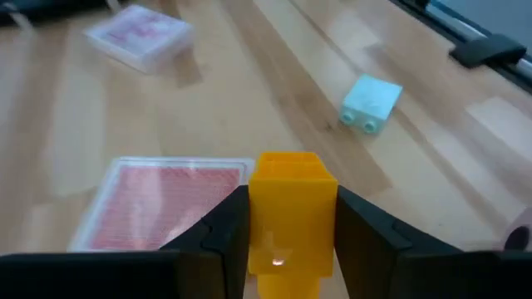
Would the red-patterned card seen at (162,203) survive a crop that discards everything to the left of the gripper?

no

For the pale teal brick seen at (371,103) to come early in a sideways sweep across the picture, which side should the sweep start on, left or right?

right

Reading this photo right to left, which comes first, the red-patterned card seen at (162,203) or the pale teal brick seen at (371,103)?

the pale teal brick

A scanner reads this picture one horizontal line at a time, beginning with the bottom line. Which of the pale teal brick seen at (371,103) or the red-patterned card seen at (162,203) does it reach first?

the red-patterned card

Comparing closeness to the camera, which of these claims is a mistake: the pale teal brick seen at (371,103) is nearer or the yellow brick seen at (289,218) is nearer?

the pale teal brick is nearer

